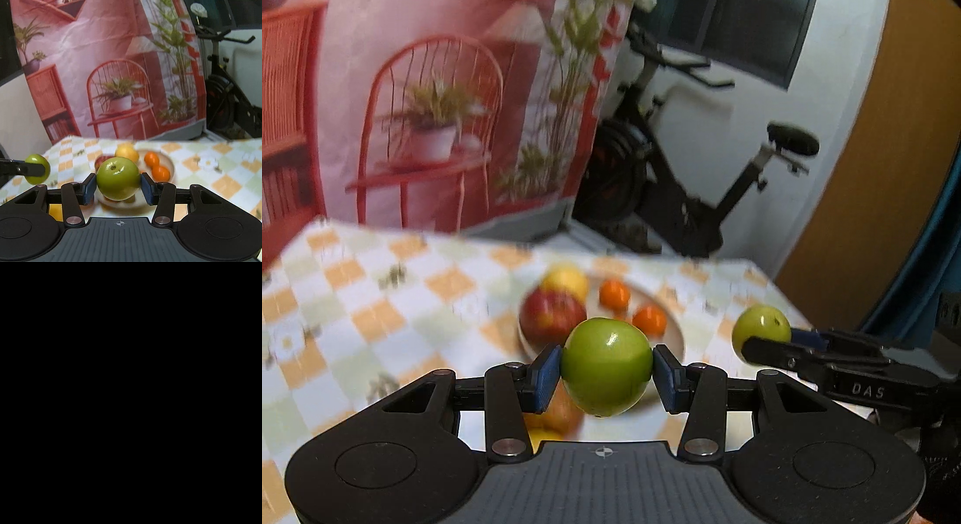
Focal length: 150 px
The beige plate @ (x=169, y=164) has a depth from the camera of 13.3 inches.
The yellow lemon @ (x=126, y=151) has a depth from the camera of 14.6 inches.
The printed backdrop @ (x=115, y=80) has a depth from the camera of 35.1 inches.
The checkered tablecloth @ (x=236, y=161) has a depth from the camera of 12.0 inches.
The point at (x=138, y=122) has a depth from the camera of 40.8 inches.
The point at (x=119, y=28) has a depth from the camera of 30.7 inches.
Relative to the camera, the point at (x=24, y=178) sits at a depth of 17.0 inches.
